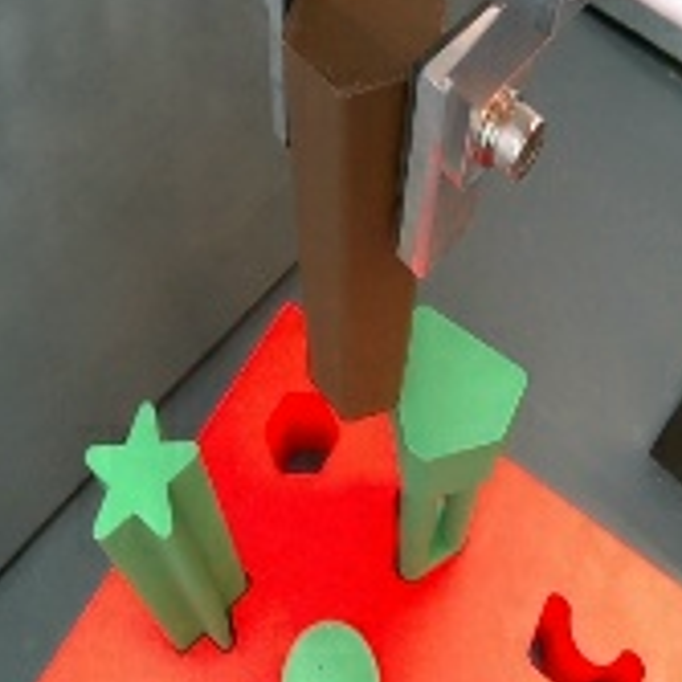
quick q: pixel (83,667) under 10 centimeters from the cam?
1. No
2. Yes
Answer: 1
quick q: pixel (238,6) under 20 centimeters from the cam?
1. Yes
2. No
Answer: 2
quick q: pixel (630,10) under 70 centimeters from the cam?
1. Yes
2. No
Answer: 1
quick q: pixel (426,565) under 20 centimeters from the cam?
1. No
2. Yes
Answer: 1
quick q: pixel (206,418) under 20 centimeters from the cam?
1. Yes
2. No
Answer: 2
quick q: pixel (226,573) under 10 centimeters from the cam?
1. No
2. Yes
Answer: 1
